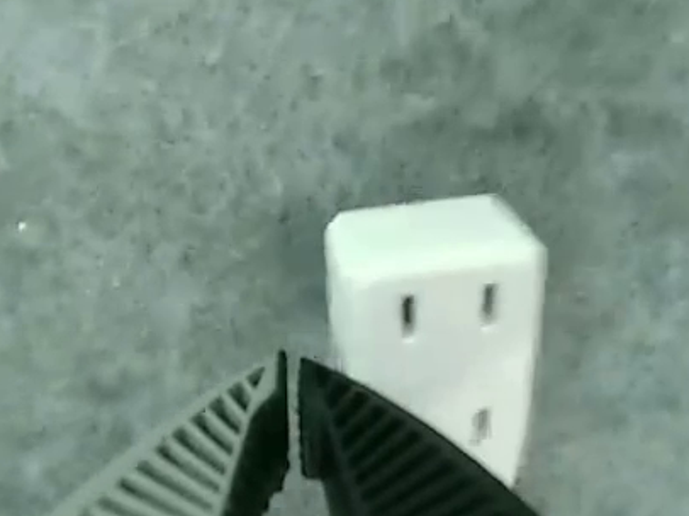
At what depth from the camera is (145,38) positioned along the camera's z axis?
0.12m

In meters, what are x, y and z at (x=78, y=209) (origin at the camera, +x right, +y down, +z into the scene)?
(-0.041, -0.008, 0.120)

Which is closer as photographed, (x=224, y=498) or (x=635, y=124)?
(x=224, y=498)

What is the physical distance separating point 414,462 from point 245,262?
0.05 meters

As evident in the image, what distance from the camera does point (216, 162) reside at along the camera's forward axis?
12.2cm

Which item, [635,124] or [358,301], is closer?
[358,301]

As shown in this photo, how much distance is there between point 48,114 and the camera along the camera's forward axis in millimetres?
116

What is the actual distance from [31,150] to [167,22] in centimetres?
2.8

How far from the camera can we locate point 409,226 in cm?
11.6

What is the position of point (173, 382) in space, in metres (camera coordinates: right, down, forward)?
(-0.029, 0.021, 0.131)

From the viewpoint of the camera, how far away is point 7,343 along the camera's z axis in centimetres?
12.4

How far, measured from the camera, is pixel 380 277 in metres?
0.11

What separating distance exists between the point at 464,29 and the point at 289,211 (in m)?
0.04

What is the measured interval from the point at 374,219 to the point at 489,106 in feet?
0.09

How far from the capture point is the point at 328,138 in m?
0.12

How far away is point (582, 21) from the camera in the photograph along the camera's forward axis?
4.94 inches

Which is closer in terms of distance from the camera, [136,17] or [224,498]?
[224,498]
